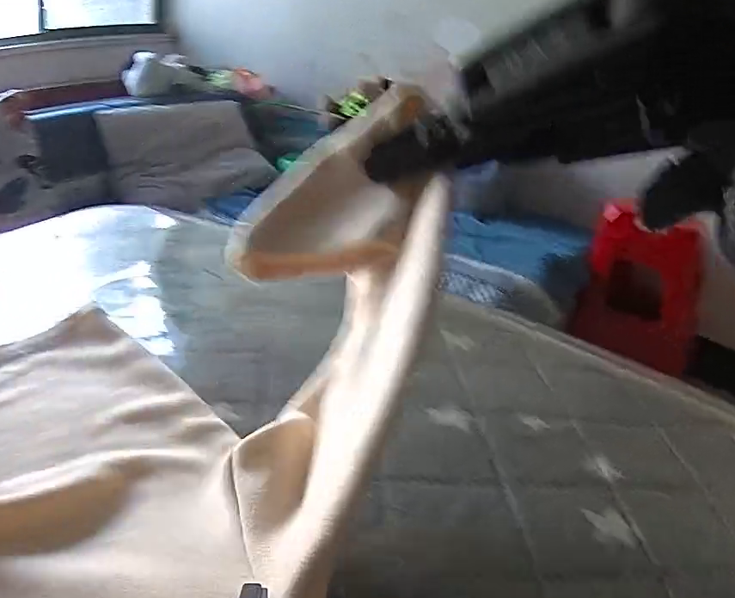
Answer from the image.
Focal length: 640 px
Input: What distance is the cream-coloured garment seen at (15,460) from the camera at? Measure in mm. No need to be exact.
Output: That's 230 millimetres.
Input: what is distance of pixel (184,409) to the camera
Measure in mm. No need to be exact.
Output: Around 265 millimetres.
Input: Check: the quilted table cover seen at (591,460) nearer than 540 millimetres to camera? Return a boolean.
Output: True
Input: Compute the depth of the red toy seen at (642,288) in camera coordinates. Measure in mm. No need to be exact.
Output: It's 1689 millimetres away.
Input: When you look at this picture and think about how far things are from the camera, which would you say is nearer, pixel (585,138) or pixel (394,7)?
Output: I'd say pixel (585,138).
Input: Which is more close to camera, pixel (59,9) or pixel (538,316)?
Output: Pixel (538,316).
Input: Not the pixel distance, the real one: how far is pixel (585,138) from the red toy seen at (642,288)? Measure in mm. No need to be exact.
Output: The distance is about 1673 millimetres.
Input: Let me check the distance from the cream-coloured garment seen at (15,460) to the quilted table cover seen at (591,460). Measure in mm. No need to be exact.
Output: Approximately 248 millimetres.
